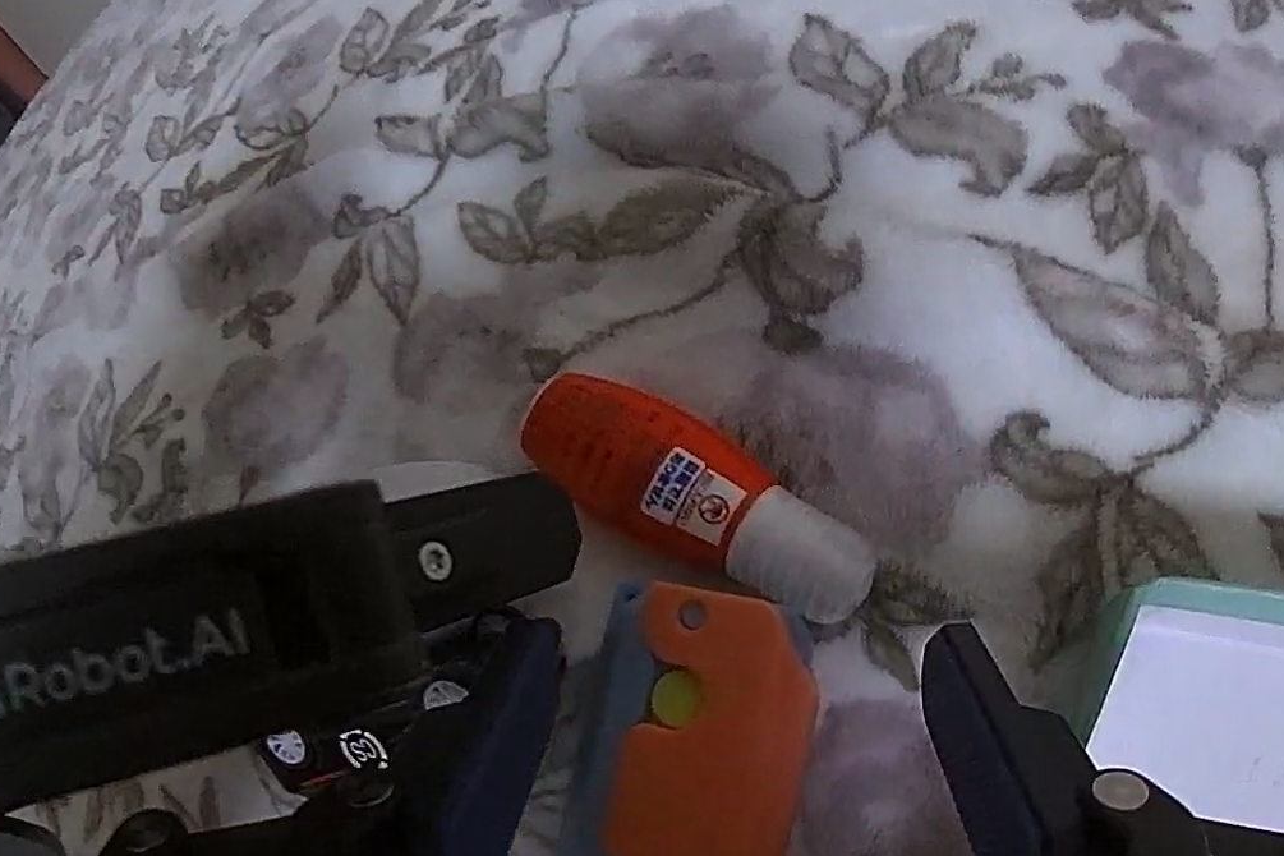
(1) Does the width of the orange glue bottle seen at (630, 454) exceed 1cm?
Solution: Yes
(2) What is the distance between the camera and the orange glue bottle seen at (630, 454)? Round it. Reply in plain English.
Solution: That's 15cm.
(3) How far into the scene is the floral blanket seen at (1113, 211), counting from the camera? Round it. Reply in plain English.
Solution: Its depth is about 16cm.
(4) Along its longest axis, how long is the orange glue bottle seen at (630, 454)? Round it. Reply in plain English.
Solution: Roughly 8cm.
